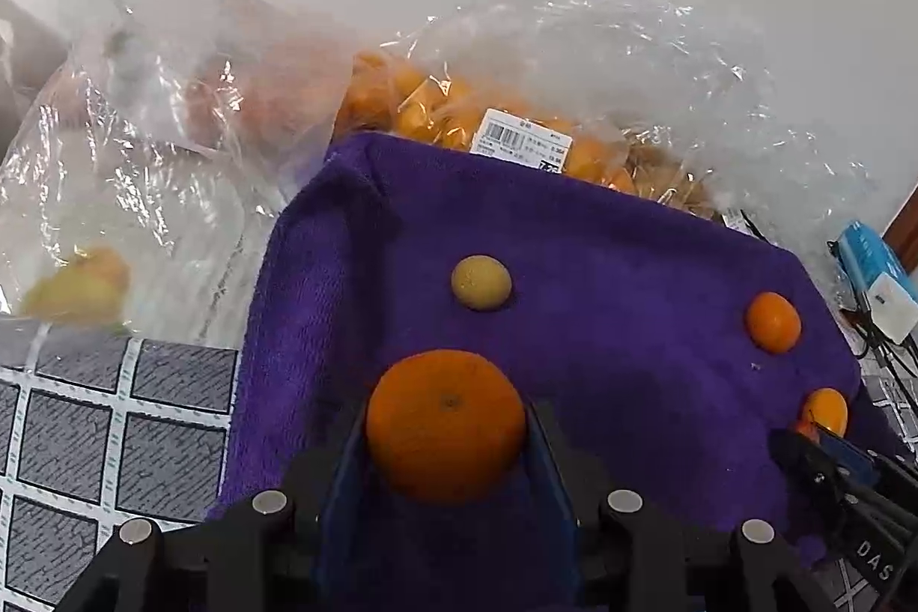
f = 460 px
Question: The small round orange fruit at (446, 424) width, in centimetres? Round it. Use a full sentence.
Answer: The physical width of the small round orange fruit at (446, 424) comes out to 4 centimetres.

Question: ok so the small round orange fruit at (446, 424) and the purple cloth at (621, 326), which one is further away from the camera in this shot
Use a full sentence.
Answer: Between the purple cloth at (621, 326) and the small round orange fruit at (446, 424), the one that lies farther from the camera is the purple cloth.

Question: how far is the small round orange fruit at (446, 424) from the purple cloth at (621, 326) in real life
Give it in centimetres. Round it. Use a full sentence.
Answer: A straight line from the purple cloth at (621, 326) to the small round orange fruit at (446, 424) would be 15 centimetres long.

